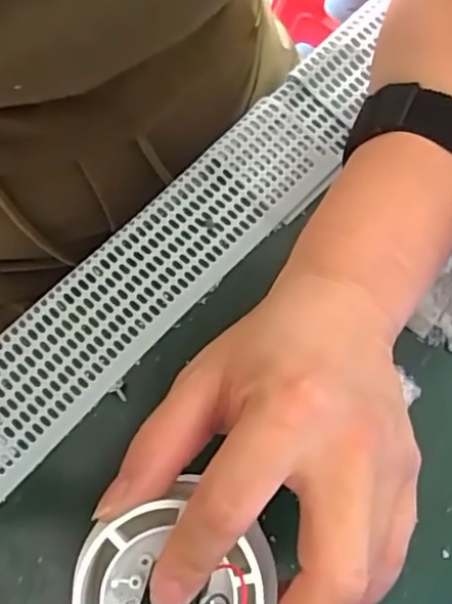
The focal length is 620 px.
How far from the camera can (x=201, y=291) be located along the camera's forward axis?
0.28 metres

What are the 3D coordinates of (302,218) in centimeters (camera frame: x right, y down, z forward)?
(3.6, -4.0, 29.4)

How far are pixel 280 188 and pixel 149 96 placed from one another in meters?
0.09

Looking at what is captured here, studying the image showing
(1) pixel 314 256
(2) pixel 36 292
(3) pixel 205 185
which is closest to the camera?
(1) pixel 314 256

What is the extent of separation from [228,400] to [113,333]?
9.9 cm

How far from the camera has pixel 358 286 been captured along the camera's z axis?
0.724ft

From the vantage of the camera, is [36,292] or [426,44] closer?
[426,44]

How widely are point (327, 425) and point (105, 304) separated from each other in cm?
14.0

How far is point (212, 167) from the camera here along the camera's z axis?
29.7 centimetres

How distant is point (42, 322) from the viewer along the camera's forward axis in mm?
278

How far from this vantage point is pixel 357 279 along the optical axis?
0.725ft

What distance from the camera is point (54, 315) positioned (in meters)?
0.28

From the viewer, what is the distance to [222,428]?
0.664ft

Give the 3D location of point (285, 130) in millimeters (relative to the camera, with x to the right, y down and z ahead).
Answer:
(29, -84, 302)

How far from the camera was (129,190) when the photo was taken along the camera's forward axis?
0.36 metres

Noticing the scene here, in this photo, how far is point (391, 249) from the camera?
8.99 inches

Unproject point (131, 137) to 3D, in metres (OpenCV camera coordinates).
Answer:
(-0.052, -0.090, 0.339)

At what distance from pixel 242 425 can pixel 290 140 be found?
17.2 cm

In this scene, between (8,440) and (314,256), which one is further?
(8,440)

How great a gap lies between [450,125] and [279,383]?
13.2 cm

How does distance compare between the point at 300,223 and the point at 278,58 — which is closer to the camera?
the point at 300,223

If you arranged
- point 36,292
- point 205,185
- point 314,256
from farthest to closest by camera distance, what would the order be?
point 36,292 > point 205,185 > point 314,256

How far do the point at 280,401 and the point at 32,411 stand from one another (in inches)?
5.53
